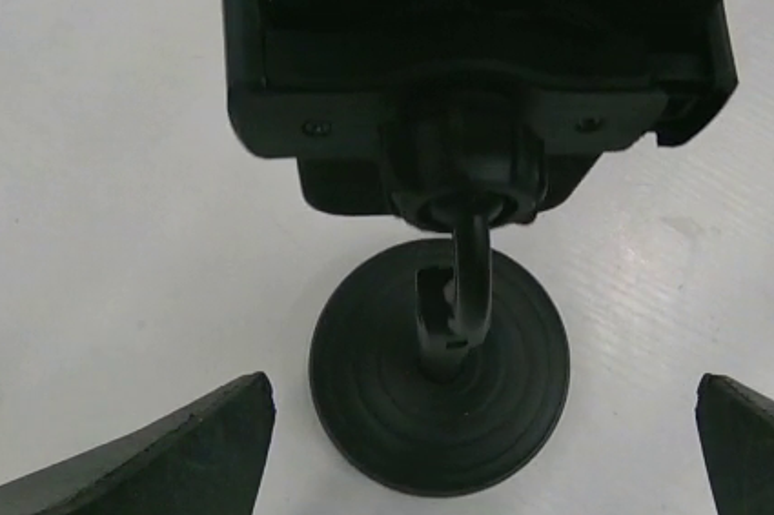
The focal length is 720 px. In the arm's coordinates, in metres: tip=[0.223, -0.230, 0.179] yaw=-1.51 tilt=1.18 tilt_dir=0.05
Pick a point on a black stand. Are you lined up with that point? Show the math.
Black stand: at (463, 388)
Spot straight below the gripper: (480, 458)
Gap right in the picture: about -0.007 m
Gap up in the picture: about 0.028 m
Picture right, in the arm's axes = (cos(yaw), sin(yaw)) = (cos(-1.51), sin(-1.51)) = (0.061, -0.998)
Picture up, in the arm's axes = (-sin(yaw), cos(yaw)) = (0.998, 0.061)
Move = gap right * picture right + gap up * picture up = -0.007 * (0.061, -0.998) + 0.028 * (0.998, 0.061) = (0.028, 0.009) m
New position = tip + move = (0.223, -0.230) + (0.028, 0.009) = (0.251, -0.221) m
Length of the move = sqrt(0.028^2 + 0.009^2) = 0.029 m
Lined up (within 0.02 m)? 0.029 >= 0.02, so no
